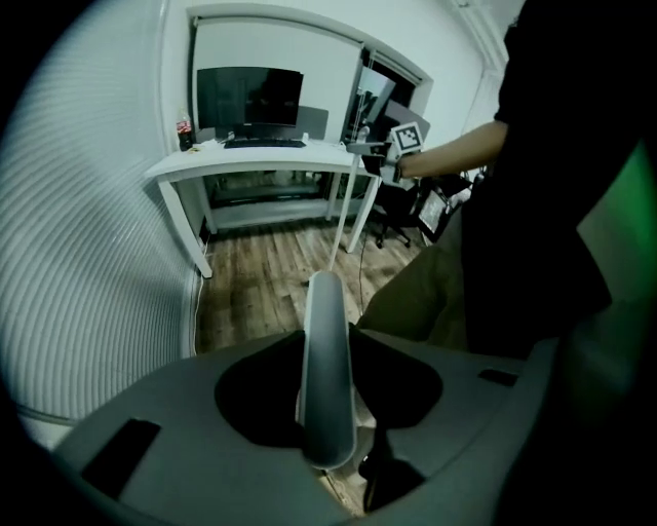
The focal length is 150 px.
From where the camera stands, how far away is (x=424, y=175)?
0.32 meters

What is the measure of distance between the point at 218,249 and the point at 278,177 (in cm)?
143.5

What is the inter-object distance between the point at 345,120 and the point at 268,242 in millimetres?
1341

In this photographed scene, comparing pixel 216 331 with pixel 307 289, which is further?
pixel 307 289

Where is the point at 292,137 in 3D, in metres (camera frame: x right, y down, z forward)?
(-0.243, -0.888, 0.932)

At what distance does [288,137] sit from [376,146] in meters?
0.93

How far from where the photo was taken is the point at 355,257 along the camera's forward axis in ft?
4.29

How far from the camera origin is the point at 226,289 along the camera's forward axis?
88.2 centimetres

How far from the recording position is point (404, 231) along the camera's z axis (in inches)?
70.97

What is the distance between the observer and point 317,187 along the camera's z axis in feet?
6.19

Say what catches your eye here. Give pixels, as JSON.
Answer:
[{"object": "dustpan handle", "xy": [325, 369]}]

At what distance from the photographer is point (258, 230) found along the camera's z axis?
129.3 centimetres

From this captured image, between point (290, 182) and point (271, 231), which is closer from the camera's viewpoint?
point (271, 231)

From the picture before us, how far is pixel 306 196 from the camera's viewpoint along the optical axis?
174.2cm

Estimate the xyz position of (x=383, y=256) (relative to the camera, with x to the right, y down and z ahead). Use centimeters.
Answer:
(54.0, -3.3, 139.4)

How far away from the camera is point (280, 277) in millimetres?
1029

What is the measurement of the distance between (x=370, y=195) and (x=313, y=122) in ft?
2.27

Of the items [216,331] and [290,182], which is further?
[290,182]
